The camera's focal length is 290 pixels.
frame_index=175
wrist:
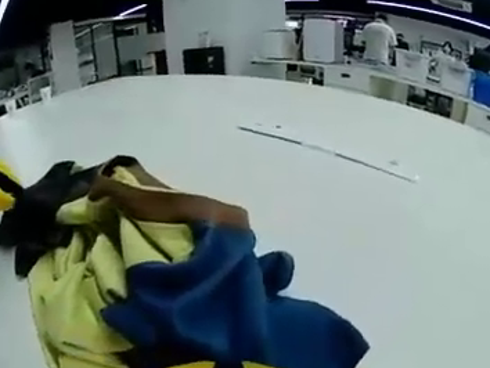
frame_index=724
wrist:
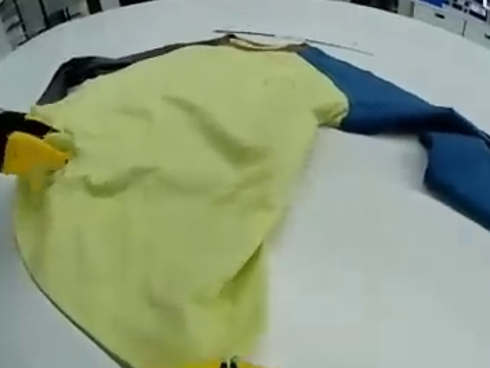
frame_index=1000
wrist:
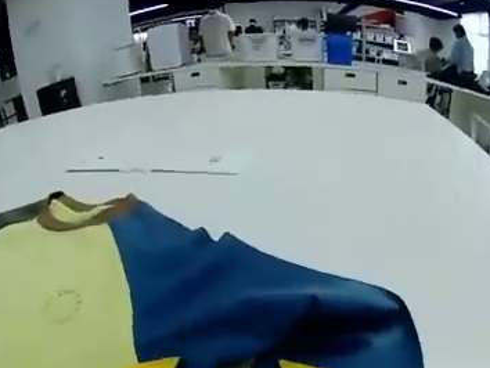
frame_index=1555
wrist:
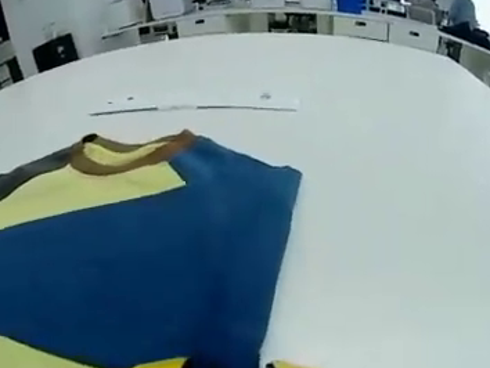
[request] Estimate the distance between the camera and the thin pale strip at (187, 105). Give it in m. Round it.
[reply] 0.34 m.
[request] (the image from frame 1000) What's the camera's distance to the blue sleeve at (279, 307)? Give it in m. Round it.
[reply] 0.15 m.
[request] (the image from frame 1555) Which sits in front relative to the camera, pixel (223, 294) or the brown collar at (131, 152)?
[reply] Pixel (223, 294).
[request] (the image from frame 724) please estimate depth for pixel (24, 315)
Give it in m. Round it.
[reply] 0.13 m.
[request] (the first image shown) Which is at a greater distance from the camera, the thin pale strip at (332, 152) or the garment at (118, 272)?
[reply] The thin pale strip.
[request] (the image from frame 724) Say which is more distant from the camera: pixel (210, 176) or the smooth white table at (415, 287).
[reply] Pixel (210, 176).
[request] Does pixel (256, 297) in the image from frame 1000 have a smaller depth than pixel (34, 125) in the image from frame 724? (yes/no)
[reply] Yes.
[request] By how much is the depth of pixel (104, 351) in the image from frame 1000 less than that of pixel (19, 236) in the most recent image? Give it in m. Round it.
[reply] 0.04 m.
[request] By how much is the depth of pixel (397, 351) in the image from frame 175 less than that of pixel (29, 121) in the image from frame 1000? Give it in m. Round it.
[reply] 0.89 m.
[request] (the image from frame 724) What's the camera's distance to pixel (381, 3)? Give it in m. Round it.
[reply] 3.59 m.
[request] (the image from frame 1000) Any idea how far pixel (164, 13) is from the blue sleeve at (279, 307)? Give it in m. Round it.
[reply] 6.54 m.
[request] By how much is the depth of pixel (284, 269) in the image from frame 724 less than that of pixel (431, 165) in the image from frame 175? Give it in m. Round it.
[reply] 0.23 m.
